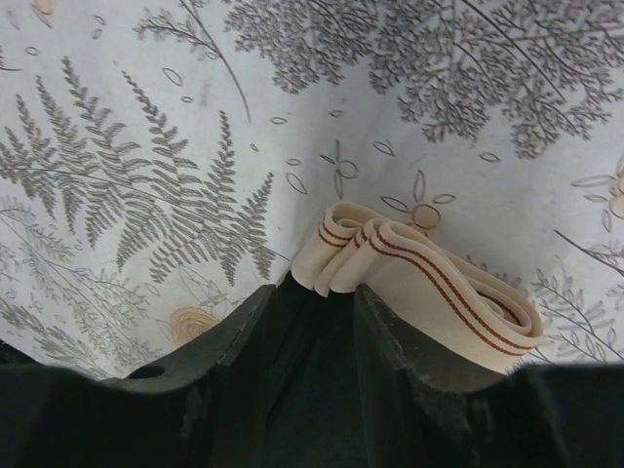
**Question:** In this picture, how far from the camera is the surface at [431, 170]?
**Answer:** 0.137 metres.

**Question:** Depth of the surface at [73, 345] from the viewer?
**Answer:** 0.268 metres.

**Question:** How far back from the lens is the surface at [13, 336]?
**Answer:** 0.291 metres.

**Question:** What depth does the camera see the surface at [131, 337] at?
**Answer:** 0.241 metres.

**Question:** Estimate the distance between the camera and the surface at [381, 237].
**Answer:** 0.135 metres.

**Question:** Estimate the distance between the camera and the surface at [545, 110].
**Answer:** 0.118 metres.

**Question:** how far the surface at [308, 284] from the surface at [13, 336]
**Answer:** 0.255 metres.

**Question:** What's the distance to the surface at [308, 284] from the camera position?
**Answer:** 0.151 metres.

